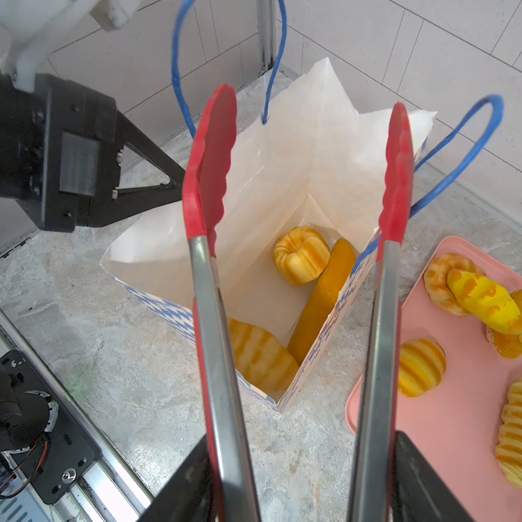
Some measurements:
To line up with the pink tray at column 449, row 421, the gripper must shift right.
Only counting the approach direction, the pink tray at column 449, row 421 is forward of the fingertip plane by 235 millimeters.
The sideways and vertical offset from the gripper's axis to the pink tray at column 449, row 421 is 221 millimeters to the right and 277 millimeters down.
